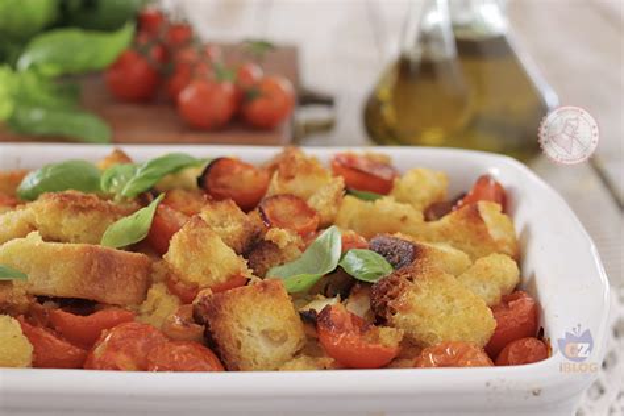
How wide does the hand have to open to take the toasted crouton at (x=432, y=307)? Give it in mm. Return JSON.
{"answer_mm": 28}
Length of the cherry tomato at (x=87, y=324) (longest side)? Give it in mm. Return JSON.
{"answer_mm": 29}
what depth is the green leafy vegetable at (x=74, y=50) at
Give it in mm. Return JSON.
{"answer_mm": 958}
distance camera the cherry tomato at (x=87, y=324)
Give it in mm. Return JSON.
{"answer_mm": 577}
